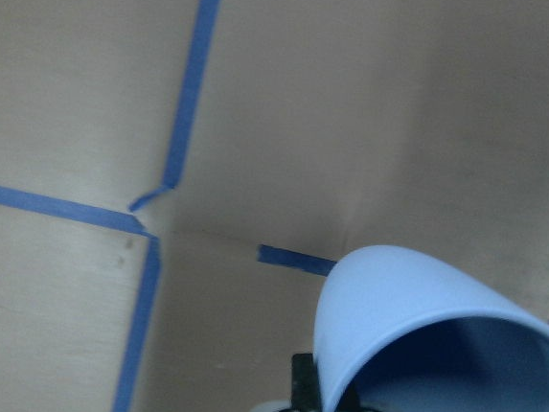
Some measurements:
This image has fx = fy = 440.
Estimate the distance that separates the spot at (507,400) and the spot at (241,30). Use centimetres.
20.6

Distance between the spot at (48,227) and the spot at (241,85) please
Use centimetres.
13.2

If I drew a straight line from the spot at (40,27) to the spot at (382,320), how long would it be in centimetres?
21.8

